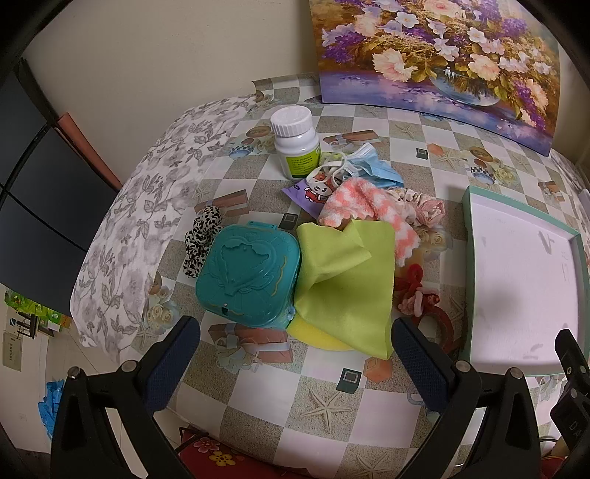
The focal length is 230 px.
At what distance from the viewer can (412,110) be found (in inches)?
13.85

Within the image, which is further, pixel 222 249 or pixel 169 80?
pixel 169 80

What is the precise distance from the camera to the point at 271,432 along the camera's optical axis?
0.18m

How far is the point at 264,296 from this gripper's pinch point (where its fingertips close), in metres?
0.04

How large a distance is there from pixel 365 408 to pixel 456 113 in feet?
1.75

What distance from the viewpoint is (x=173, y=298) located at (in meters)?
0.28

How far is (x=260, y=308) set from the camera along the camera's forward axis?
0.530 feet

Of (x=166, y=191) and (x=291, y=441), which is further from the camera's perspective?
(x=166, y=191)

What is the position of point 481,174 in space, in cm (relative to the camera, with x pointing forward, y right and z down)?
(26.0, 30.9, -13.1)

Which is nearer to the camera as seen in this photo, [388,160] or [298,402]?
[298,402]

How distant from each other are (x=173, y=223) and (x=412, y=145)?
0.42 metres

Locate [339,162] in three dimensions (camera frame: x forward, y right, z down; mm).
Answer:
(235, 51, -102)

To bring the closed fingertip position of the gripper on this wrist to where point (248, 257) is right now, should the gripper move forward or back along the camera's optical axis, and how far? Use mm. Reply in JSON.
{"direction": "forward", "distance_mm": 47}

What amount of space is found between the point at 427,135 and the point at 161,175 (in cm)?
55.2

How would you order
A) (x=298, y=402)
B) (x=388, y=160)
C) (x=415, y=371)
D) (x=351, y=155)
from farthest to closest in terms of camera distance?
1. (x=388, y=160)
2. (x=351, y=155)
3. (x=298, y=402)
4. (x=415, y=371)

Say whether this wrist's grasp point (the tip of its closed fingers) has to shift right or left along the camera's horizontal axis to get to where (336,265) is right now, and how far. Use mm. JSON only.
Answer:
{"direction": "right", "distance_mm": 34}

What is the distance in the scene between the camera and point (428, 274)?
22.4cm

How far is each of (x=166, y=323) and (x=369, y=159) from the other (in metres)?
0.34

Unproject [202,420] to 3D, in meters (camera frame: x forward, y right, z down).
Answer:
(0.198, -0.109, 0.199)

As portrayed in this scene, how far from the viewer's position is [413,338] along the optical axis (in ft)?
0.27

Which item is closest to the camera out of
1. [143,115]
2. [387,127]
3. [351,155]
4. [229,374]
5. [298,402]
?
[298,402]

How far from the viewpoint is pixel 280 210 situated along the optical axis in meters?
0.30

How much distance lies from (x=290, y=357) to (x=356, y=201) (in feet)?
0.56

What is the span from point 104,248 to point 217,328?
1.218ft

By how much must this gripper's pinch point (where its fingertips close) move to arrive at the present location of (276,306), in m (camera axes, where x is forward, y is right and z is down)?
(0.032, -0.013, 0.004)

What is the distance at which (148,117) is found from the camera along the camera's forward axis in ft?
2.13

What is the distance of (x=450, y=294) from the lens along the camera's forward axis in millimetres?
208
